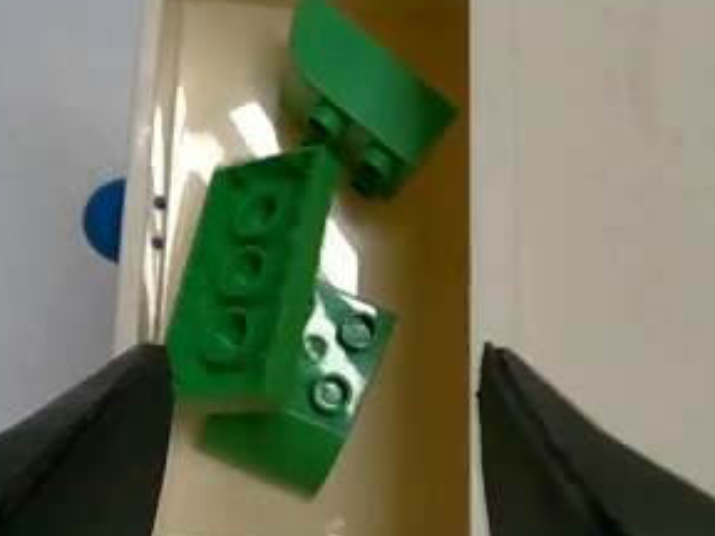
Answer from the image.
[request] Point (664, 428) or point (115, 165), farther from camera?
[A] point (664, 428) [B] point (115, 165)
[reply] B
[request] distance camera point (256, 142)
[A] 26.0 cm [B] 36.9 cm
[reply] A
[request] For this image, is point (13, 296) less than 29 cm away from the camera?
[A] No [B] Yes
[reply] A
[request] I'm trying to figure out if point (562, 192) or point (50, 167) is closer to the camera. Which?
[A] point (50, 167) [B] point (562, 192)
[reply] B
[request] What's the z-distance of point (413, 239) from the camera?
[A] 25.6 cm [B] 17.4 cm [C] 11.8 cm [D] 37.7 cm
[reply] A
